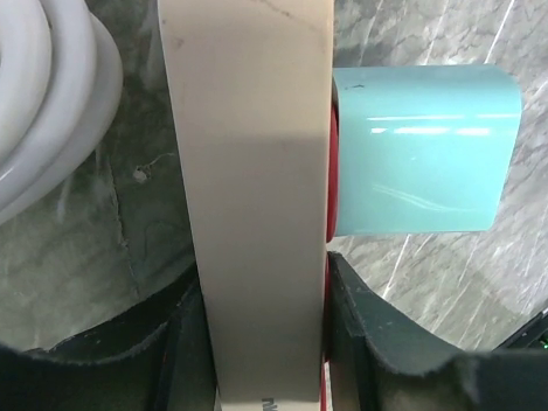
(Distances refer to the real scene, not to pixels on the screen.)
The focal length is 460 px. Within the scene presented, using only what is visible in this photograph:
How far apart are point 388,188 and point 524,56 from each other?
0.152 meters

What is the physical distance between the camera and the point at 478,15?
0.178 meters

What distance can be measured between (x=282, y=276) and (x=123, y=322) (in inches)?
1.33

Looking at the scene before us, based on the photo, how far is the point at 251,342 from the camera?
113 mm

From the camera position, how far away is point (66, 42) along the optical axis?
0.075 metres

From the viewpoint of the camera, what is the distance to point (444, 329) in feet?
0.987

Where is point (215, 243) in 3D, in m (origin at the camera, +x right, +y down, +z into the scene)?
(-0.012, 0.008, 0.096)

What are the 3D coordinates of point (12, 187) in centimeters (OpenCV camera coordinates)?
(-4.3, -0.3, 7.8)

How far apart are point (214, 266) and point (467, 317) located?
0.273m

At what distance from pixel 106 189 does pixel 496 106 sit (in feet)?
0.319

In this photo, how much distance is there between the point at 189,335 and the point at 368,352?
0.038m

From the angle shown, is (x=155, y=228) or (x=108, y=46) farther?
(x=155, y=228)

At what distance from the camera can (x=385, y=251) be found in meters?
0.214

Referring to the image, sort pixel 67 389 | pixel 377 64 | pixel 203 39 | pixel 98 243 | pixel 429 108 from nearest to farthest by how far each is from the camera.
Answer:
1. pixel 67 389
2. pixel 203 39
3. pixel 429 108
4. pixel 98 243
5. pixel 377 64

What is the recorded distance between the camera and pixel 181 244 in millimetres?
144

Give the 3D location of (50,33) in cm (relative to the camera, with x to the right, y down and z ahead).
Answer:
(-3.6, -2.8, 7.5)

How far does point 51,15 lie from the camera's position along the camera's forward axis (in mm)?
73

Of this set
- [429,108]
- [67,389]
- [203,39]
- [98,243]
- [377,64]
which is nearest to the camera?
[67,389]

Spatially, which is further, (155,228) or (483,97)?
(155,228)

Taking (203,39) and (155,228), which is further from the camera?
(155,228)

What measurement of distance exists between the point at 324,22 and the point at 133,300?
10.5 cm

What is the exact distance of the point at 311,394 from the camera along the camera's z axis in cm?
12.5

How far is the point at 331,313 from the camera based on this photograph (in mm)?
119
